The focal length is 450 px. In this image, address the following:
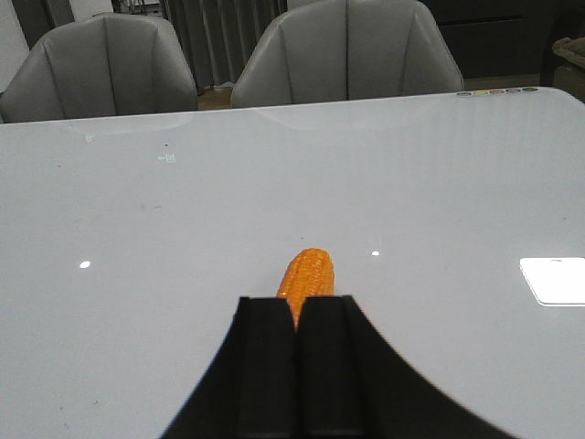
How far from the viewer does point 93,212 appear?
552 millimetres

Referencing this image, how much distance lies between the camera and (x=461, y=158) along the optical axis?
1.919 feet

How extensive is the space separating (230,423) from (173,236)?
0.426m

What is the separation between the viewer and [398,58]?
933 mm

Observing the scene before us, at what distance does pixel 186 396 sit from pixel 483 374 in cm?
19.7

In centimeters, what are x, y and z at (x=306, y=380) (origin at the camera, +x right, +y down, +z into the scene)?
(0.3, 3.4, 8.8)

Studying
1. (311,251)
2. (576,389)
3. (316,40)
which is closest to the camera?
(576,389)

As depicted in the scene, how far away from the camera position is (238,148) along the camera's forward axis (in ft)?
2.271

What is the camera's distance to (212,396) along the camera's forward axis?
8.1cm

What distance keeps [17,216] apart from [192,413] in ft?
1.919

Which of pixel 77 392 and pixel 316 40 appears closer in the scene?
pixel 77 392

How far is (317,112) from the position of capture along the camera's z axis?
0.806m

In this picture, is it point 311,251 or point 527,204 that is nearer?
point 311,251

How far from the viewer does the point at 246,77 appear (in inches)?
37.87

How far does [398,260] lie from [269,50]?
699 mm

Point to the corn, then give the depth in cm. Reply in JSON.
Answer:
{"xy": [307, 275], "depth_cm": 33.2}

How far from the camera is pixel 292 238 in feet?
1.507

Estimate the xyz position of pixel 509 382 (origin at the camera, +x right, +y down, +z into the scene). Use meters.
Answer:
(0.140, 0.111, 0.290)
